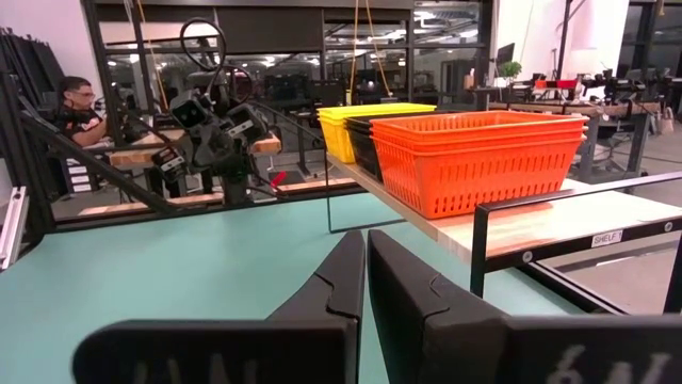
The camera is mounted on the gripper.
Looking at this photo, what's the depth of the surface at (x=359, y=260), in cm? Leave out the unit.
8.2
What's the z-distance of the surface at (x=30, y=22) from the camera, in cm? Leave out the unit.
240.8
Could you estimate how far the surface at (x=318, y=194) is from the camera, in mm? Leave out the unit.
772
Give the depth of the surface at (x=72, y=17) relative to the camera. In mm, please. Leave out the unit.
2491
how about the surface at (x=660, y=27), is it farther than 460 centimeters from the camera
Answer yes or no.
No
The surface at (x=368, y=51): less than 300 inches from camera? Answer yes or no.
Yes
